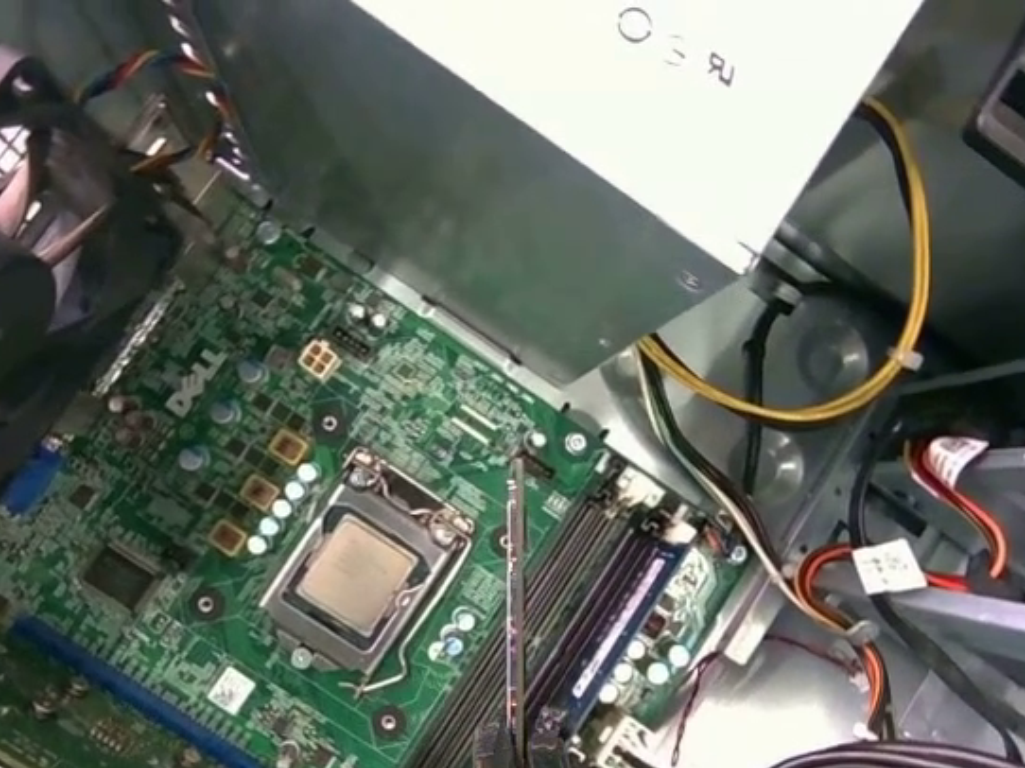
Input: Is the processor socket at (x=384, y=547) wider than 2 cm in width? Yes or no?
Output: Yes.
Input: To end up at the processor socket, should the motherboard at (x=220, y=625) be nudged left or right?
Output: Right.
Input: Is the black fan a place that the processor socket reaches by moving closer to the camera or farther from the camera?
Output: Closer.
